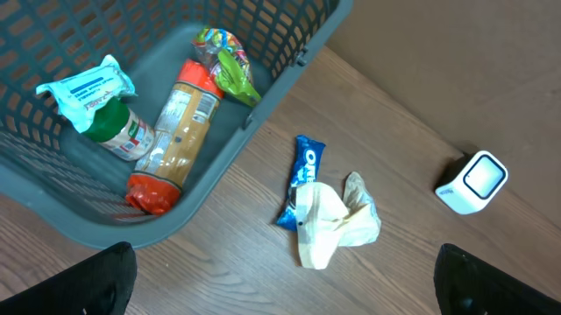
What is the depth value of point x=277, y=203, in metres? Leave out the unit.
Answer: 0.552
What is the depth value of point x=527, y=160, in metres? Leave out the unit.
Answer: 0.637
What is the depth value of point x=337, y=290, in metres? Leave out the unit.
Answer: 0.536
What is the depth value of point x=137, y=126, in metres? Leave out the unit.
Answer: 0.423
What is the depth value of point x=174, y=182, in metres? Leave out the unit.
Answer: 0.448
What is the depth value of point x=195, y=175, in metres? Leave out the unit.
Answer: 0.495
